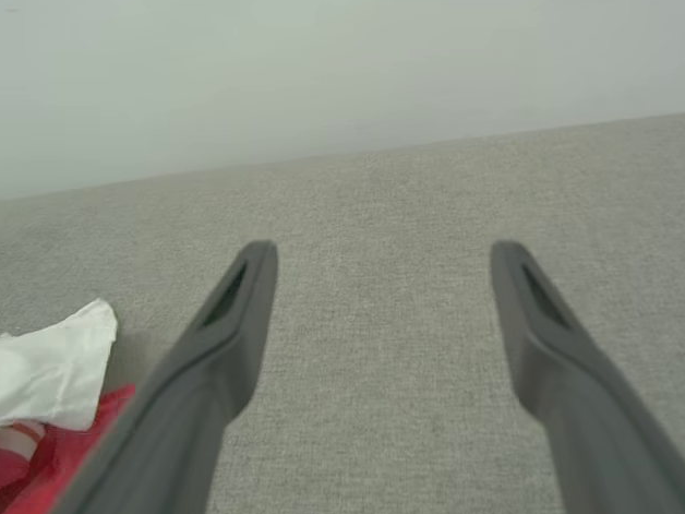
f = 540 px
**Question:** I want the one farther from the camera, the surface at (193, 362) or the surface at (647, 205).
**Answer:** the surface at (647, 205)

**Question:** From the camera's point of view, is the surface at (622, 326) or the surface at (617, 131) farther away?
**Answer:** the surface at (617, 131)

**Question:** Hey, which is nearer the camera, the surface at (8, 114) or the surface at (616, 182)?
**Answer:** the surface at (616, 182)

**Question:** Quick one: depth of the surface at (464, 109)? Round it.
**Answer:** approximately 62 cm

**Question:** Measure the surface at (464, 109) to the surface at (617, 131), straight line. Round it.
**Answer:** approximately 23 cm

